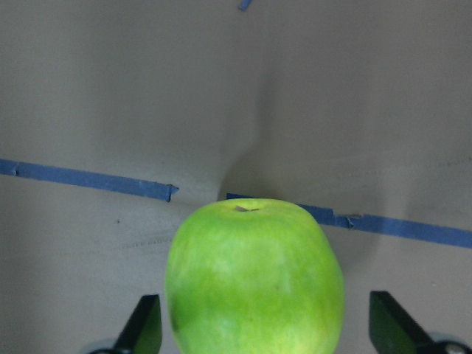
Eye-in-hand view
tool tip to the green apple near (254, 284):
1.6 inches
